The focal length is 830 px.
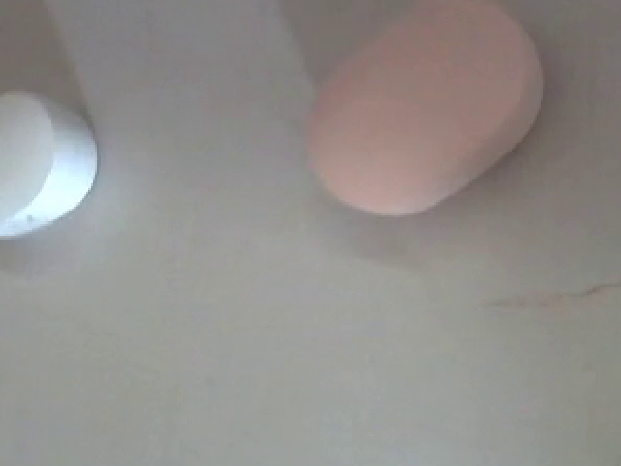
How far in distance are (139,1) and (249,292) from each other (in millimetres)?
105

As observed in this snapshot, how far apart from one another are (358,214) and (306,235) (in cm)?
1.7

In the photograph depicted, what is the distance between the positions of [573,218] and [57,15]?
191mm

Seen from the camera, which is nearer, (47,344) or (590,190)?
(590,190)

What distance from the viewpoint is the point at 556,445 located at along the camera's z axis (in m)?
0.200

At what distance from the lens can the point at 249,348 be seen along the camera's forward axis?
0.799ft

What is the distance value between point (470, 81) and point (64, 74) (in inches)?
6.06

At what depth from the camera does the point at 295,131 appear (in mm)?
243

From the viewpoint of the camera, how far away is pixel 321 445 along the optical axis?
9.04 inches

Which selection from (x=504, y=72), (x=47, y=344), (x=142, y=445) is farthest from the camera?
(x=47, y=344)

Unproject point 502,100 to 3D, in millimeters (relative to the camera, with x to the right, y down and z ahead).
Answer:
(44, -30, 196)

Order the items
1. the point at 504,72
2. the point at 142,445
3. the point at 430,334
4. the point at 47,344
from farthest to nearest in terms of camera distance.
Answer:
the point at 47,344, the point at 142,445, the point at 430,334, the point at 504,72

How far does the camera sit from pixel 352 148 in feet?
0.696

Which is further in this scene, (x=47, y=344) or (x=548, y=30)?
(x=47, y=344)

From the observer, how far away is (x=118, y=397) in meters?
0.265

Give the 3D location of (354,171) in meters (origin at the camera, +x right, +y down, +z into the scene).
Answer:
(0.011, -0.015, 0.211)

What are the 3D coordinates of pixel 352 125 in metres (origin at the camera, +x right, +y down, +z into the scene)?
(0.010, -0.027, 0.213)

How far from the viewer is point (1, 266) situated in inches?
11.67

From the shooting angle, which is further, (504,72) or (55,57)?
(55,57)

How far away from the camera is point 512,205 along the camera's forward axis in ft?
0.692

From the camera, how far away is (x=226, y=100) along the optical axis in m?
0.255

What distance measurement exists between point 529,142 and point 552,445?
2.95 inches
